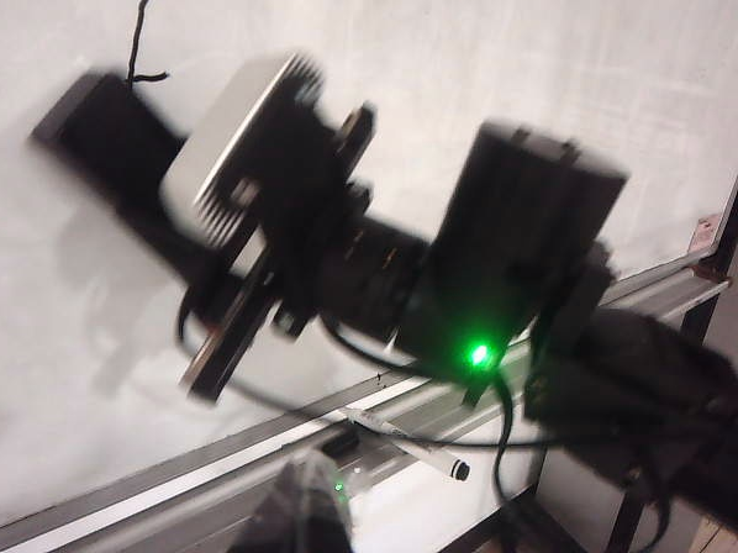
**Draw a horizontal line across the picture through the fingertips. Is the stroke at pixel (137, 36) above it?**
yes

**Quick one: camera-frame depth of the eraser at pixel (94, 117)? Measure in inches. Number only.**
10.9

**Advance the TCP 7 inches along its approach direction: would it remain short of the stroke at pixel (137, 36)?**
yes

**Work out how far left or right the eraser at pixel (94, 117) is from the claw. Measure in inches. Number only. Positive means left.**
+4.8

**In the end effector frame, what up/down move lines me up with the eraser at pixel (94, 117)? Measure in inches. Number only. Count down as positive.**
-0.2

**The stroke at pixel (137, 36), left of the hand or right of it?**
left

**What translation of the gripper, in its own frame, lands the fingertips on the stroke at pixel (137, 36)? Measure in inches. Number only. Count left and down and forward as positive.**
+4.2, -1.5, +9.8

